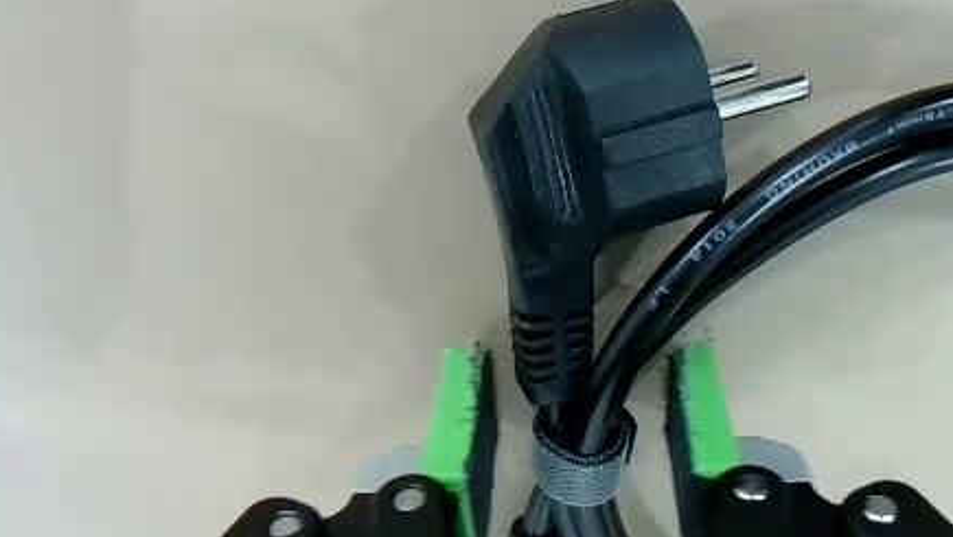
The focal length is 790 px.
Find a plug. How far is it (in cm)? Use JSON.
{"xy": [596, 128], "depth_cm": 11.2}
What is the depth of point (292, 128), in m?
0.14
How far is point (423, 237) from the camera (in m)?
0.15
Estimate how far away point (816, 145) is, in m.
0.13
